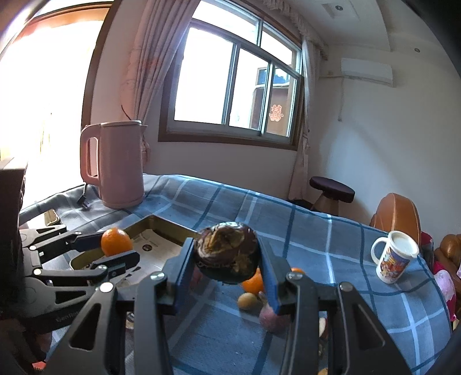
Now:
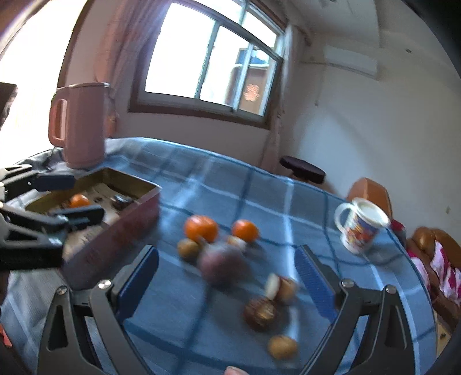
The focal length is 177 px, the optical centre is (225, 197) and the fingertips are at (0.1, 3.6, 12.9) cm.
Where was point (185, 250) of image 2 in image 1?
[244, 302]
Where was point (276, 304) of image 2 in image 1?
[322, 342]
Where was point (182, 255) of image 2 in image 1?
[241, 307]
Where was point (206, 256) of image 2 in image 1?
[265, 309]
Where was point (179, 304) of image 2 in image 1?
[241, 350]
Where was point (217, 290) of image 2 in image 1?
[273, 335]
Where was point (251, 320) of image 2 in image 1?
[303, 358]
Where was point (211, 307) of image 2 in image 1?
[268, 349]
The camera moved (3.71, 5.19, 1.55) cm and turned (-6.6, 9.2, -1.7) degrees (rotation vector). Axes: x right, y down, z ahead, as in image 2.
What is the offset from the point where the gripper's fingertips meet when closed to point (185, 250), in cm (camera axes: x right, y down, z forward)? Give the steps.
Same point in image 1: (244, 302)
Lens distortion: too large to triangulate
Depth by eye ~ 20.9 cm
Right of the camera ~ -4.9 cm
Down from the camera ~ 6.5 cm
Offset = (right, down, depth) - fingertips = (-4.9, 6.5, 20.9) - (0.1, 3.6, 12.9) = (-5.0, 2.9, 8.0) cm
If I closed now, would that point be between the fingertips? no
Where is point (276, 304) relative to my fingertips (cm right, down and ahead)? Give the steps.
Same point in image 1: (322, 342)
Lens distortion: too large to triangulate
Depth by eye ~ 16.3 cm
Right of the camera ~ 5.6 cm
Down from the camera ~ 11.8 cm
Offset = (right, down, depth) - fingertips = (5.6, 11.8, 16.3) - (0.1, 3.6, 12.9) = (5.5, 8.2, 3.4) cm
If I closed now, would that point be between the fingertips? no
